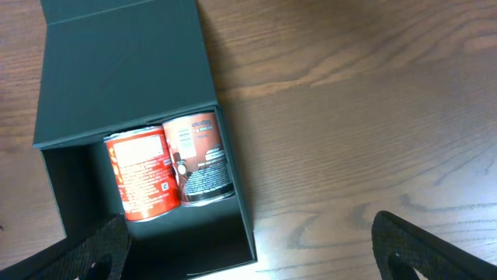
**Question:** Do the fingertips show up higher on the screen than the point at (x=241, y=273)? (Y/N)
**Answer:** Y.

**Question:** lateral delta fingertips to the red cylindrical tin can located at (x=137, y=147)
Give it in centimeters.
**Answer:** 12.2 cm to the left.

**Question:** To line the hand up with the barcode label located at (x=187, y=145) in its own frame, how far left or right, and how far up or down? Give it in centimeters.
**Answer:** 6.6 cm to the left; 5.1 cm down.

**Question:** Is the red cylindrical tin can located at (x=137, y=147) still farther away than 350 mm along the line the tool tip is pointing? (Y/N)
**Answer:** N.

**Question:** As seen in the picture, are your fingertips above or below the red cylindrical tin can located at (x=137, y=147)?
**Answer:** Below.

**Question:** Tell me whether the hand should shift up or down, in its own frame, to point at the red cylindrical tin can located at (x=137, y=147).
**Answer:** Down.

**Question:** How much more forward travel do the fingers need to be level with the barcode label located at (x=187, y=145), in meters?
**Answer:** ~0.179 m.

